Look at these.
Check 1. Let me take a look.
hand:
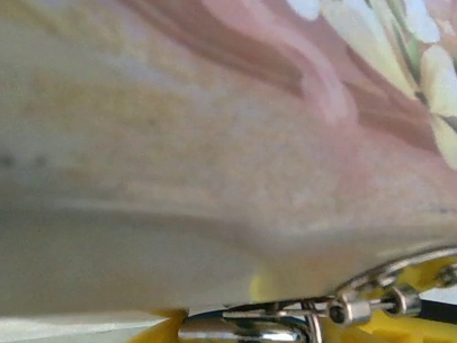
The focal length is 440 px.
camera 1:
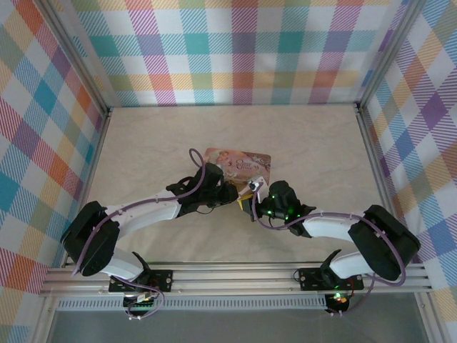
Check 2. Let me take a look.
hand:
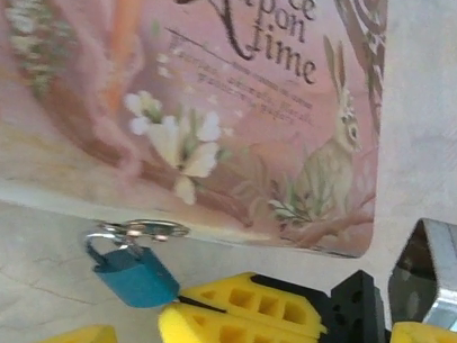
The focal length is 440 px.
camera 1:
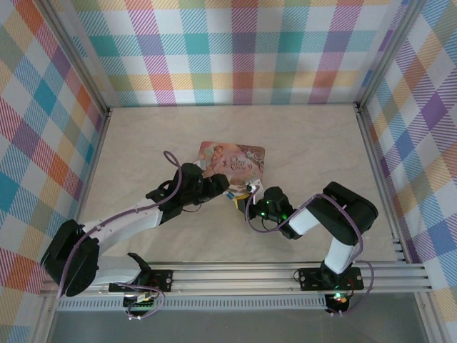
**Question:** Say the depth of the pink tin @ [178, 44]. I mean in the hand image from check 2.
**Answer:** 13.8 centimeters

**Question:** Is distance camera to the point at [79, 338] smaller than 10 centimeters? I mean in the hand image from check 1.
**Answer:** no

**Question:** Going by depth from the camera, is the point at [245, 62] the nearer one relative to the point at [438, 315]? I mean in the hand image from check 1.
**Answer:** yes

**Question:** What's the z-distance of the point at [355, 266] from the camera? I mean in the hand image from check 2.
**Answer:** 35.9 centimeters

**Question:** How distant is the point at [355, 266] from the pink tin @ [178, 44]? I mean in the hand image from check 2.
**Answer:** 27.8 centimeters

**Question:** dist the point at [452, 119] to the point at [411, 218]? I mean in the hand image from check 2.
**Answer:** 18.0 centimeters

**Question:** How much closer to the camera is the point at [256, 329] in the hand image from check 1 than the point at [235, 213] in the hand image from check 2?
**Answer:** 7.5 centimeters

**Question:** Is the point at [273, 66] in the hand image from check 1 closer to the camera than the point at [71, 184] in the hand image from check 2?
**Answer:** yes

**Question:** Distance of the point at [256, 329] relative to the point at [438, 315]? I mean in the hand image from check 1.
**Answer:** 6.7 centimeters

